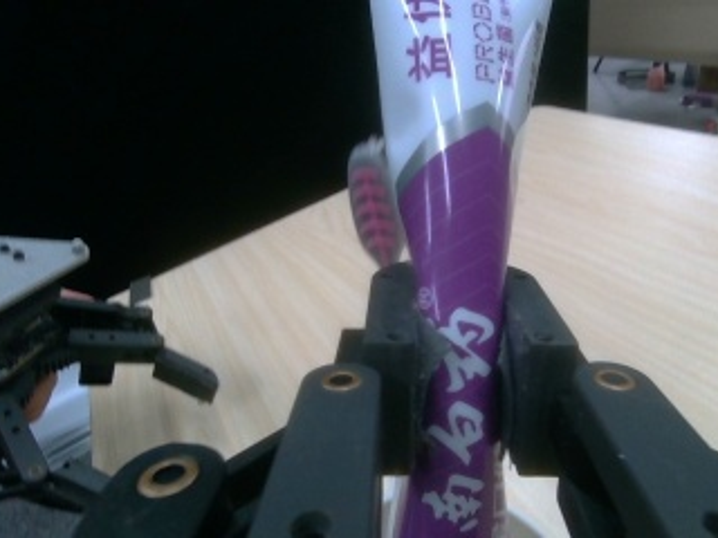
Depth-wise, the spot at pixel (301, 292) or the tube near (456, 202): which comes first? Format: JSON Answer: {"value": "tube near (456, 202)"}
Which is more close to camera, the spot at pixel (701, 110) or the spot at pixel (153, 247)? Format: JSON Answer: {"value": "spot at pixel (153, 247)"}
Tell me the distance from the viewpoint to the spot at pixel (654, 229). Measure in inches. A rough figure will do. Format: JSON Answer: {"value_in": 14}
